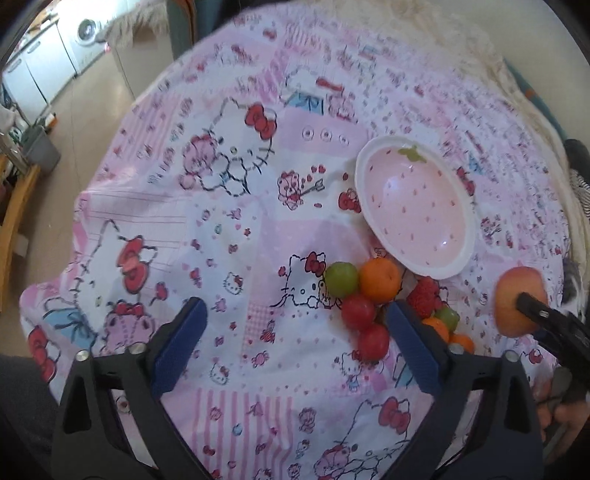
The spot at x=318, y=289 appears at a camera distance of 8 inches.
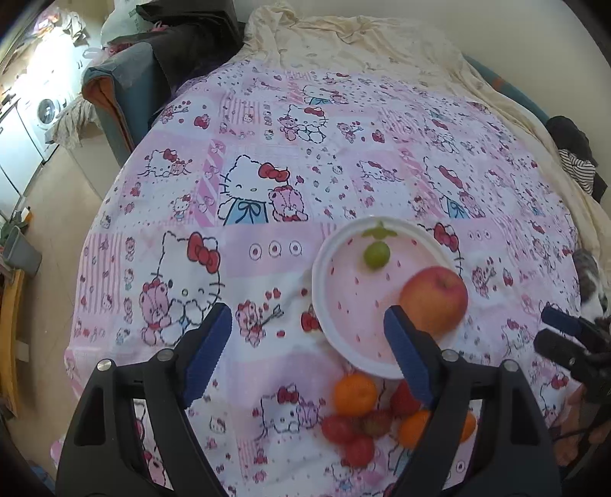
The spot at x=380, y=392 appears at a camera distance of 8 inches.
